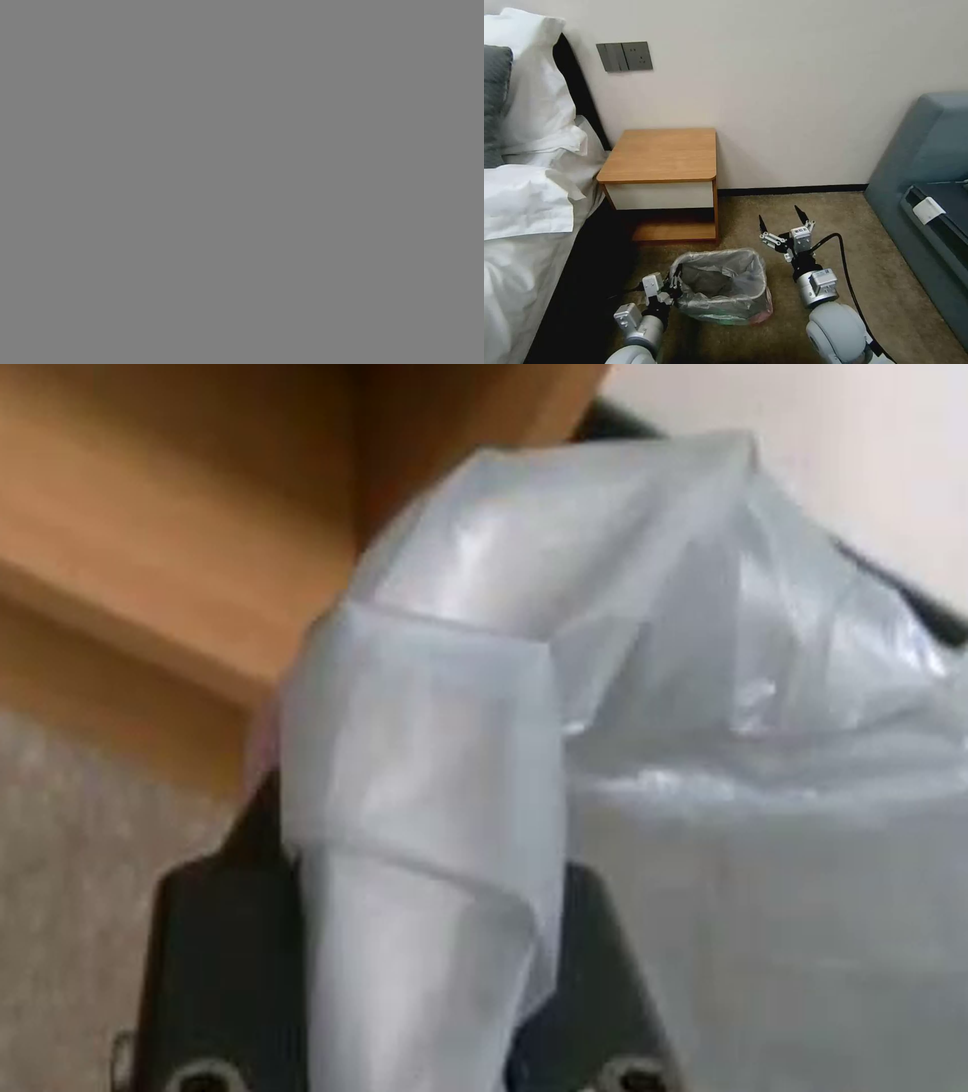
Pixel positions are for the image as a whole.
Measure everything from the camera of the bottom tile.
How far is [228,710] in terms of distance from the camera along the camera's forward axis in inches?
16.74

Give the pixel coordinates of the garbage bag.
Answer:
(760, 761)

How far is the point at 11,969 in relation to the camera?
36.4 centimetres

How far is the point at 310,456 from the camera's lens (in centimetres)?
50.7

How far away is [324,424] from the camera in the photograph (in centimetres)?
52.6

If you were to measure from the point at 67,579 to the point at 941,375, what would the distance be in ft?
1.833

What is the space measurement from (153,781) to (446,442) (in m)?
0.153

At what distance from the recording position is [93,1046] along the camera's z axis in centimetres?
37.1

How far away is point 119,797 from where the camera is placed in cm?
42.2

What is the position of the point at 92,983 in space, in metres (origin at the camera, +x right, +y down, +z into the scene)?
(-0.141, 0.069, 0.381)

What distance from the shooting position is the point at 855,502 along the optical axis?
782 mm

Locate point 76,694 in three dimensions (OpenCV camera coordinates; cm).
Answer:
(-15.7, -1.0, 41.0)

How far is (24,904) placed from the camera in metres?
0.379
